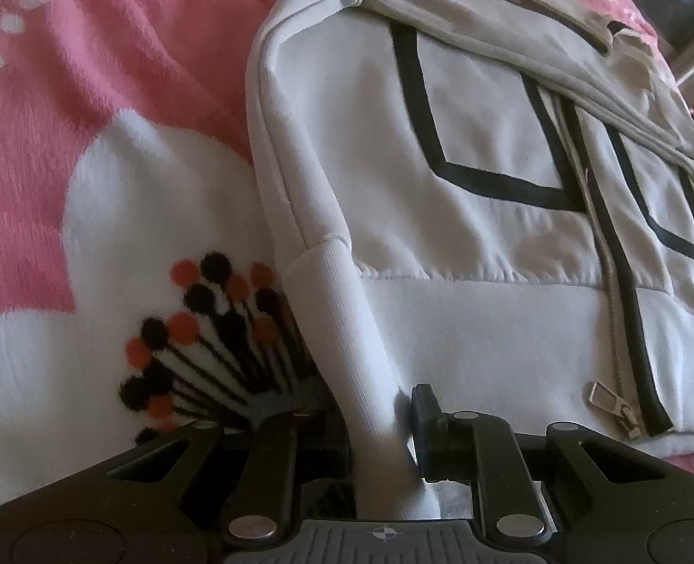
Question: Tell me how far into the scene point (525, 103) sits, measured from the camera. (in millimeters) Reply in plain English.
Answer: The camera is 264mm from point (525, 103).

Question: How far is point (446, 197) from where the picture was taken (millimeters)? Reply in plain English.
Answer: 197mm or so.

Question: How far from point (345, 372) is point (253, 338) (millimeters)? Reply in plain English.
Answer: Roughly 38mm in a straight line.

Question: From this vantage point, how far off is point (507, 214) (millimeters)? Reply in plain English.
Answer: About 212mm from the camera.

